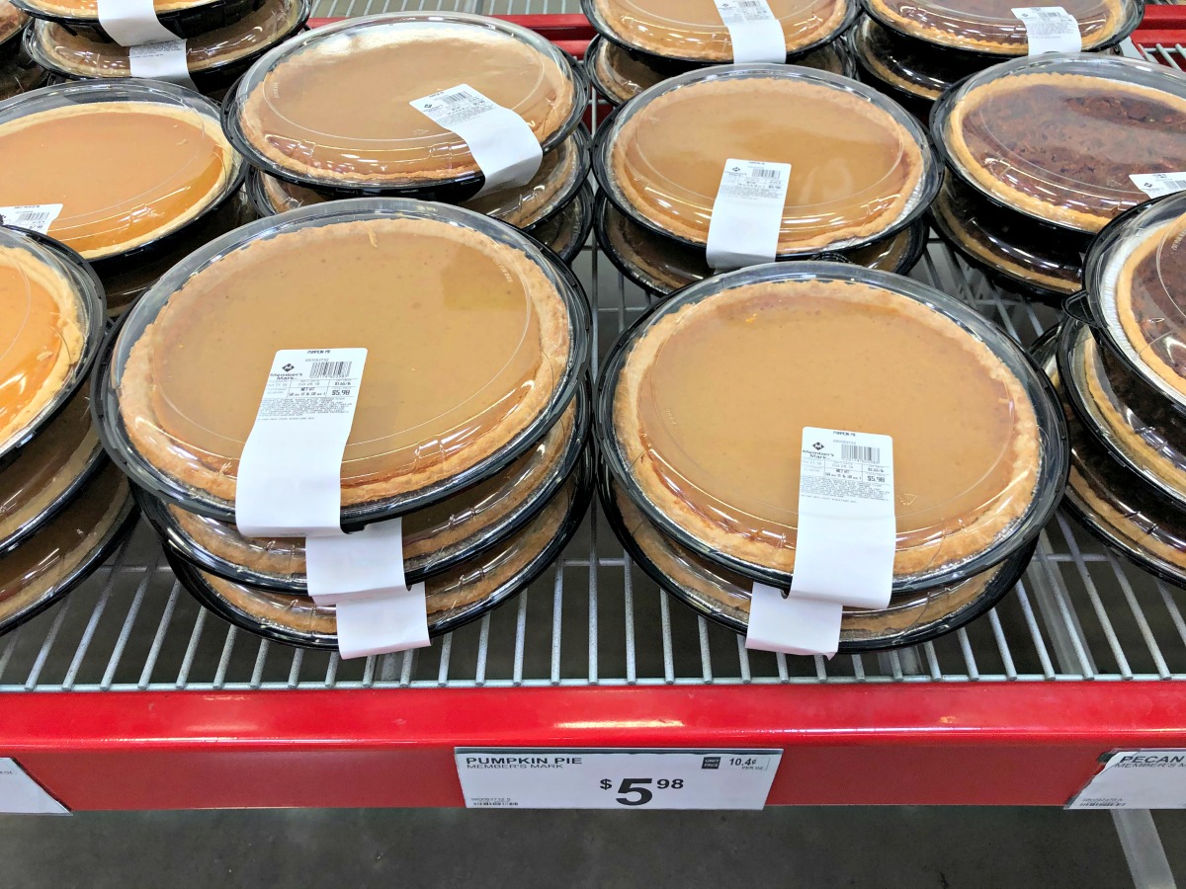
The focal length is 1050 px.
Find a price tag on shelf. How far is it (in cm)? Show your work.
Pixel: (616, 777)
Opposite edges: (459, 775), (772, 777)
Size in pixels = √((772 − 459)² + (777 − 775)²) = 313 px
Real size ≈ 21.3 cm
Depth = focal length × real size ÷ size in pixels = 1050 × 21.3 ÷ 313 = 71.5 cm
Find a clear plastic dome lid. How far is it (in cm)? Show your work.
Pixel: (350, 290)
Opposite edges: (101, 383), (585, 319)
Size in pixels = √((585 − 101)² + (383 − 319)²) = 488 px
Real size ≈ 33.5 cm
Depth = focal length × real size ÷ size in pixels = 1050 × 33.5 ÷ 488 = 72.1 cm
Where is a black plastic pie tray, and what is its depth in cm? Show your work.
Pixel: (847, 638)
Opposite edges: (630, 556), (989, 609)
Size in pixels = √((989 − 630)² + (609 − 556)²) = 363 px
Real size ≈ 24.5 cm
Depth = focal length × real size ÷ size in pixels = 1050 × 24.5 ÷ 363 = 70.9 cm
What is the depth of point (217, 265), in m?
0.78
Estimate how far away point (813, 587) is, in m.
0.63
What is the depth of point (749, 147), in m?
0.92
